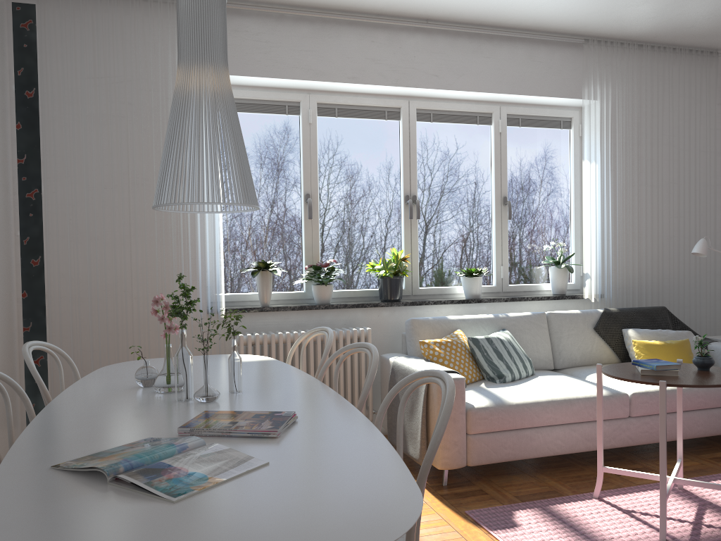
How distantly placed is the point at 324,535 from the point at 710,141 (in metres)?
5.23

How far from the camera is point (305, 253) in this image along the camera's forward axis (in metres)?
4.44

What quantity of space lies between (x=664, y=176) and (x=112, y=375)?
14.4 ft

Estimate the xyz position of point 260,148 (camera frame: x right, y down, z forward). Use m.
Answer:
(-0.70, -0.93, 4.37)

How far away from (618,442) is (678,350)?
0.94m

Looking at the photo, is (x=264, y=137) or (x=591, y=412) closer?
(x=591, y=412)

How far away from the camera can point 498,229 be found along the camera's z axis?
4.88 m

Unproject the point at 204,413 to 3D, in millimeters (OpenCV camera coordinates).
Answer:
(-444, 375, 1779)

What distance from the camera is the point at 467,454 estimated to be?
132 inches

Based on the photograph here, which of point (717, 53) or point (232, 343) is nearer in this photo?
point (232, 343)

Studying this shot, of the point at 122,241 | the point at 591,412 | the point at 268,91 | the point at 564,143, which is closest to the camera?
the point at 591,412

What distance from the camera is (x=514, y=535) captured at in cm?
273

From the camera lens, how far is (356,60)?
169 inches

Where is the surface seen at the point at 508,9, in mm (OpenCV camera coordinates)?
(997, -1838, 4222)

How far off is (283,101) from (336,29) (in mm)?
605

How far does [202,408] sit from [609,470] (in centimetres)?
215

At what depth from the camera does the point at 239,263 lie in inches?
171

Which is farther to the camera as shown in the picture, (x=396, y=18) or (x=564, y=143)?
(x=564, y=143)

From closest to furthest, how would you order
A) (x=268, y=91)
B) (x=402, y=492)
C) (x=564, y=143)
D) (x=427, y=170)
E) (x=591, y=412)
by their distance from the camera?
(x=402, y=492)
(x=591, y=412)
(x=268, y=91)
(x=427, y=170)
(x=564, y=143)

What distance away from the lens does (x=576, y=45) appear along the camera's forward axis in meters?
4.80

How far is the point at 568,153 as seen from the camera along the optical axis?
16.7ft

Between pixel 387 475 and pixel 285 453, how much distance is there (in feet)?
0.93

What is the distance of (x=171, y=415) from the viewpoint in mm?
1851
